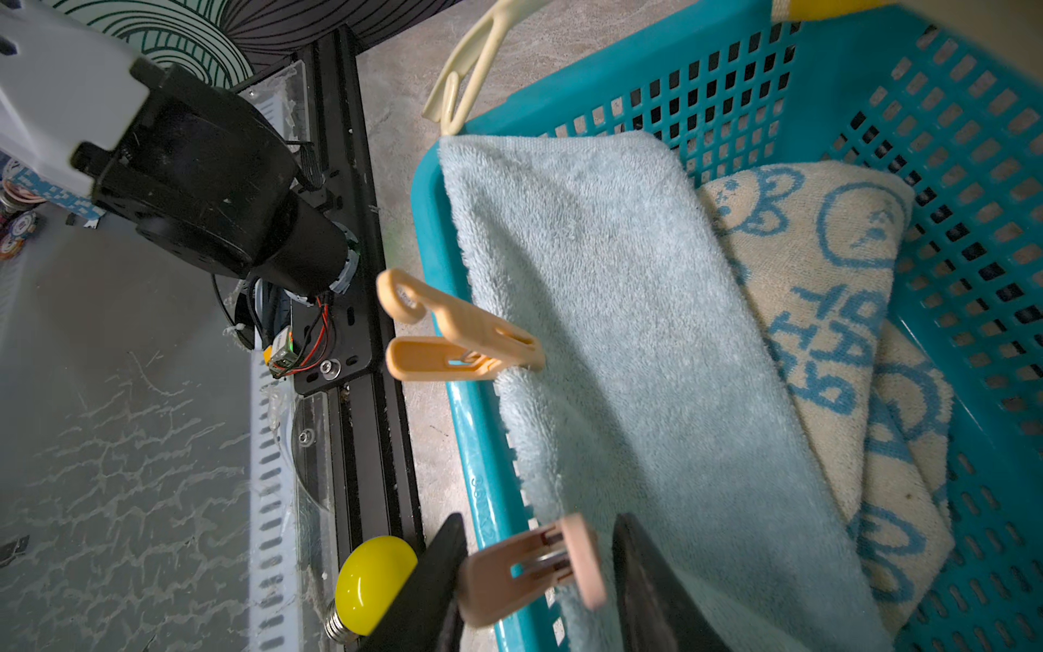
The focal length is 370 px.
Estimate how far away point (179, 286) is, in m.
0.36
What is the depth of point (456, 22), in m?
0.39
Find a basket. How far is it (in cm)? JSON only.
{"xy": [867, 89], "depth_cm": 19.6}
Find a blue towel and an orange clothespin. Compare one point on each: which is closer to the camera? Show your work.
Blue towel: pixel (653, 424), depth ≈ 15.6 cm
Orange clothespin: pixel (483, 345), depth ≈ 10.3 cm
Depths: 10.3 < 15.6
Closer: orange clothespin
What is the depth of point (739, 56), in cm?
19.0
